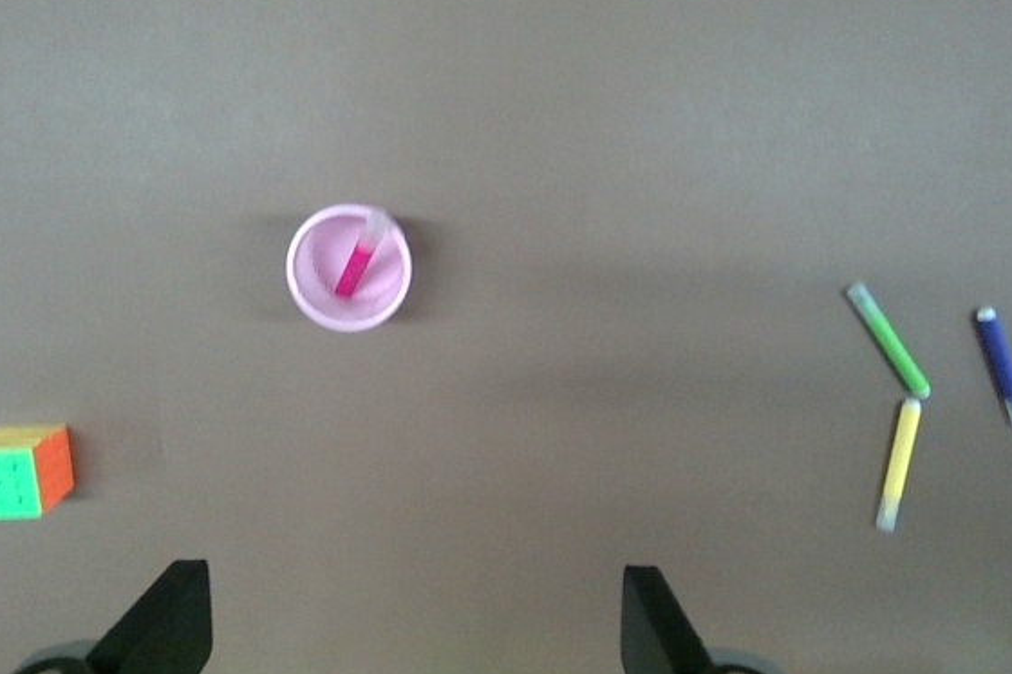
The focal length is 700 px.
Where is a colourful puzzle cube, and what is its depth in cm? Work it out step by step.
Position in the image: (15, 470)
Endpoints: (12, 428), (18, 518)
Span in the image = sqrt((18 - 12)^2 + (518 - 428)^2) = 90 px
Physical span ≈ 7.8 cm
Distance from the camera = focal length * physical span / span in the image = 700 * 7.8 / 90 = 60.7 cm
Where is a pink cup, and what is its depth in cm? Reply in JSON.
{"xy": [317, 290], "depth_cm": 56.0}
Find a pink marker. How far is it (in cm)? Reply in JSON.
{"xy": [376, 224], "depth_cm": 52.7}
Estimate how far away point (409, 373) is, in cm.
62.8
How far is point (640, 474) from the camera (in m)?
0.663
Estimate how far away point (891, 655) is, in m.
0.724
